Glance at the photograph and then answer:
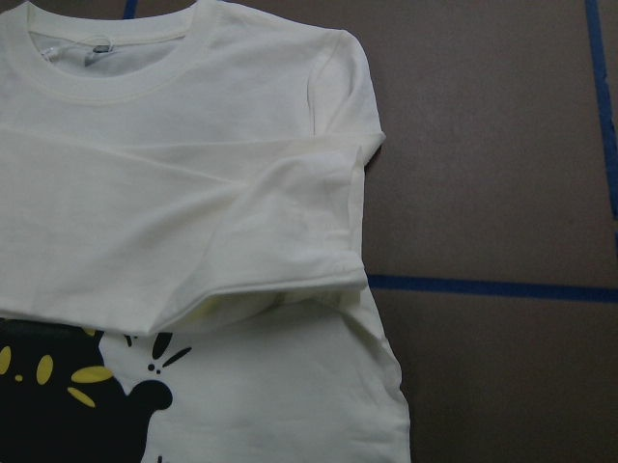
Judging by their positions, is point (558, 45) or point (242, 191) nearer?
point (242, 191)

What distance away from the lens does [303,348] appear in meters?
0.297

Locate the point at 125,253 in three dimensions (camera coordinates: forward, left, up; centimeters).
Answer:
(32.3, 13.4, -1.7)

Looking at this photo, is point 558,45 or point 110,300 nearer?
point 110,300

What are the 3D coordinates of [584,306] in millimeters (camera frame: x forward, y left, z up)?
(296, -182, -51)

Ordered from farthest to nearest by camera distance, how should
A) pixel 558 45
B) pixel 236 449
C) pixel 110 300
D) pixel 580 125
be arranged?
pixel 558 45 → pixel 580 125 → pixel 110 300 → pixel 236 449

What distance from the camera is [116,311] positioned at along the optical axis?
1.009 ft

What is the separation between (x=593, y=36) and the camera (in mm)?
361

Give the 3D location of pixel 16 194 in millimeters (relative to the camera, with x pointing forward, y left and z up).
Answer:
(348, 229, 28)

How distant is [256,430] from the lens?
282 mm

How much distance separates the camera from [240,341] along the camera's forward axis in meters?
0.300

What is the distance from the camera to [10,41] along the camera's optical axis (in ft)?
1.302

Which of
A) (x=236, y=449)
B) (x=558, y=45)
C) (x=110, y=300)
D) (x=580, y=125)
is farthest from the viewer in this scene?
(x=558, y=45)

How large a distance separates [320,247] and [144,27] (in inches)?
10.19

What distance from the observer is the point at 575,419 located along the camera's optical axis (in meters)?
0.275

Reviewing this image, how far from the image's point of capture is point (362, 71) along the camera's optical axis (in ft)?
1.152

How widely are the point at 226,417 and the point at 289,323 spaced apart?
71 mm

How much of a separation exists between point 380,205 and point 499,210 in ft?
0.277

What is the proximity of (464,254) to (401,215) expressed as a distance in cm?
5.2

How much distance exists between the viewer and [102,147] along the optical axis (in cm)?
35.7

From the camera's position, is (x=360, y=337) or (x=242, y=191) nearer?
(x=360, y=337)

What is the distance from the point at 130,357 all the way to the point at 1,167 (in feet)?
0.638

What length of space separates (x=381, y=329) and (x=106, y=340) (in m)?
0.187
